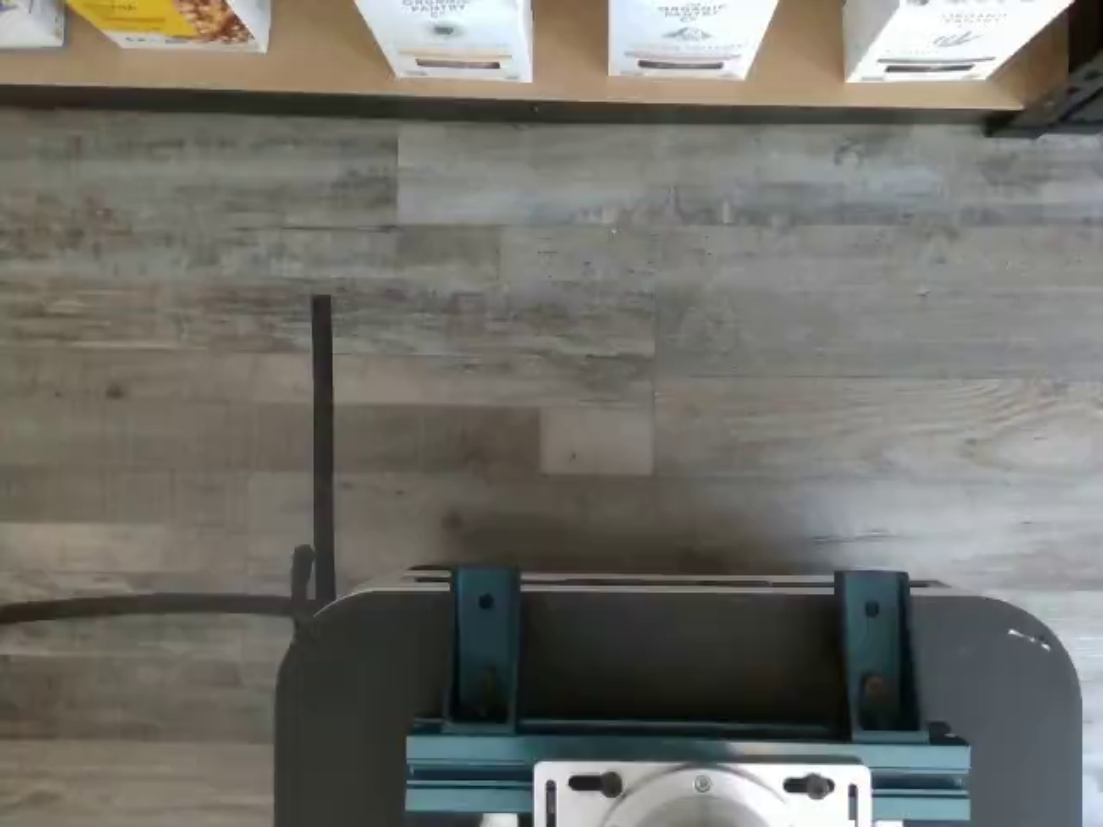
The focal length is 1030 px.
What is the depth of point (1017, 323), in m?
0.975
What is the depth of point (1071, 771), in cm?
64.2
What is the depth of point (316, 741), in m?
0.660
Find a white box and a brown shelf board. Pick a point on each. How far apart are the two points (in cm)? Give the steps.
White box: pixel (431, 38), depth ≈ 81.7 cm
Brown shelf board: pixel (323, 50), depth ≈ 92.1 cm
Offset across the image ≈ 11.3 cm
Depth offset = 92.1 - 81.7 = 10.4 cm
Total distance = √(offset across the image² + depth offset²) = √(11.3² + 10.4²) = 15.4 cm
